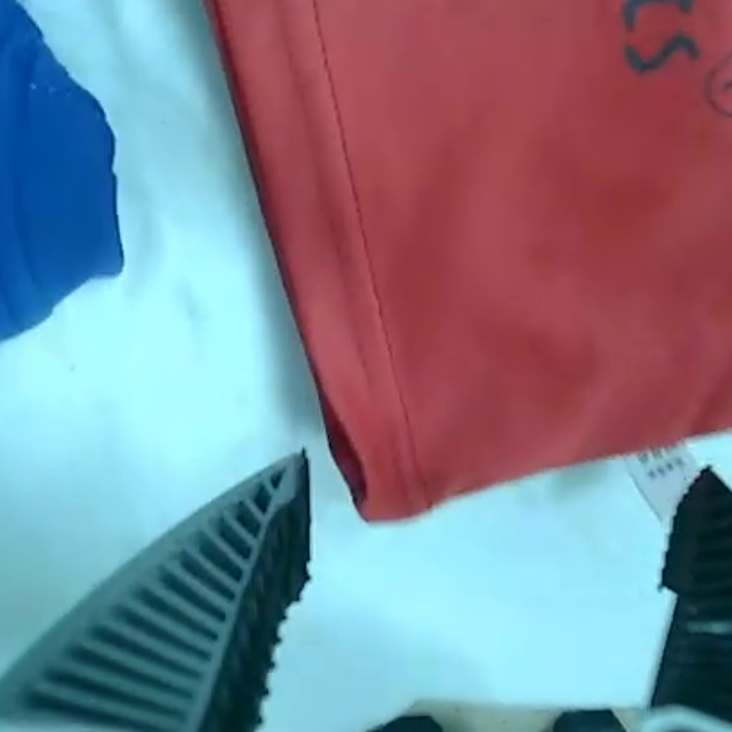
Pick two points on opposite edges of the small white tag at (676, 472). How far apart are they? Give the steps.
Physical size ≈ 1.5 cm
Endpoints: (641, 493), (695, 461)
Size in the image = √((695 − 641)² + (493 − 461)²) = 63 px
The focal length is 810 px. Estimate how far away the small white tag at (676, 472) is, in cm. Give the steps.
Distance = focal length × physical size ÷ size in the image = 810 × 1.5 ÷ 63 = 19.3 cm
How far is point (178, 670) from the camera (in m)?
0.087
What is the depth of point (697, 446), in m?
0.199
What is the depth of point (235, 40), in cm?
15.5
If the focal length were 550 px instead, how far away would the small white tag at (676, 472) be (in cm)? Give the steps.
Distance = focal length × physical size ÷ size in the image = 550 × 1.5 ÷ 63 = 13.1 cm
